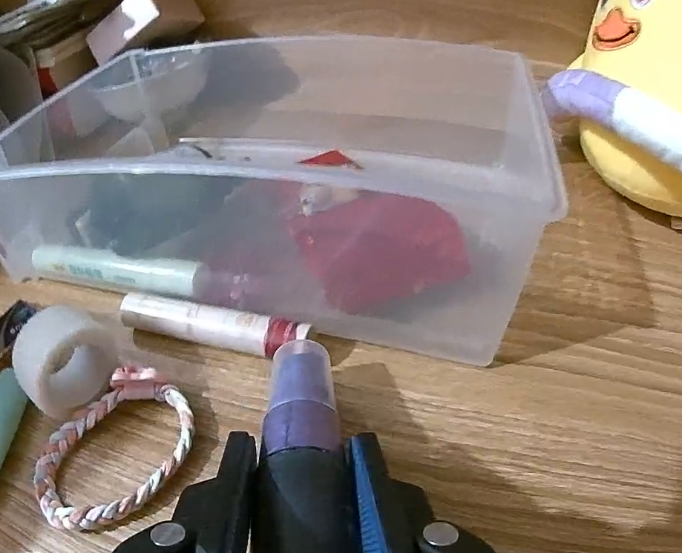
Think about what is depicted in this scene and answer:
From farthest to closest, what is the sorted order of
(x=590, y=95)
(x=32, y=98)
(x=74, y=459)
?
(x=32, y=98)
(x=590, y=95)
(x=74, y=459)

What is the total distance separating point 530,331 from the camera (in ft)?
0.569

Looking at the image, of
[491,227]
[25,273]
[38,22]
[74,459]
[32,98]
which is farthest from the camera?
[32,98]

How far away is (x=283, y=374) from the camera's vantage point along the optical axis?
131 millimetres

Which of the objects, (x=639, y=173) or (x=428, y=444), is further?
(x=639, y=173)

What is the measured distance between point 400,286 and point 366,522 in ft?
0.261

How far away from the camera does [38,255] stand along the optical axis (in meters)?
0.200

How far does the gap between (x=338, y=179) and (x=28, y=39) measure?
0.323 meters

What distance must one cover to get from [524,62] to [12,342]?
0.286 metres

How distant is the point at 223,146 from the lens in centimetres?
30.3

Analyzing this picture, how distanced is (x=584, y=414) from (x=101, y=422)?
0.180 metres

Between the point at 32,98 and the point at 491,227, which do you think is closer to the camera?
the point at 491,227

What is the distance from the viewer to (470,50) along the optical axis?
224 millimetres

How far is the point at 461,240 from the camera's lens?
0.406ft

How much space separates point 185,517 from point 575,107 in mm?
236

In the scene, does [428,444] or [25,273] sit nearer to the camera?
[428,444]

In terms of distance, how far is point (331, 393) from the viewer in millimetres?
126

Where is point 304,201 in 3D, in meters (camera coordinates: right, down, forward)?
(-0.010, -0.022, 0.129)

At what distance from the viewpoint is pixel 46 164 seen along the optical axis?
0.487 ft

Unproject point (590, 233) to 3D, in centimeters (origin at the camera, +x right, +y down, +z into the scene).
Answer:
(13.4, -2.6, 22.0)

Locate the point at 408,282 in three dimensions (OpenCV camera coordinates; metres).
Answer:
(0.021, 0.002, 0.143)

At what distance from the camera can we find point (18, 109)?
0.289 metres

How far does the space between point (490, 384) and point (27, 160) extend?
0.829 ft
